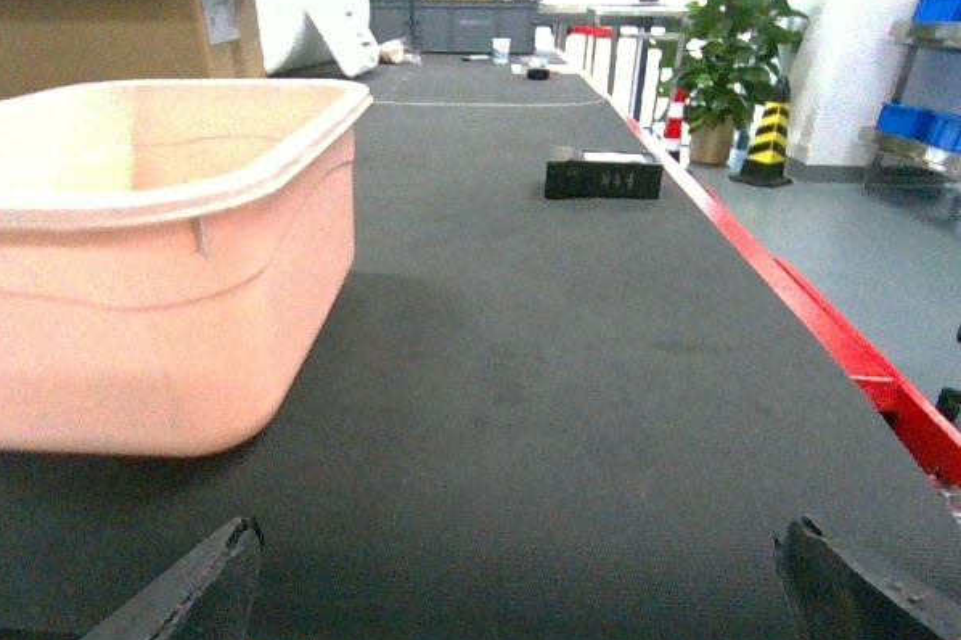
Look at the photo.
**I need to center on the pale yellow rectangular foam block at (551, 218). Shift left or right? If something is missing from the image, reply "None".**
None

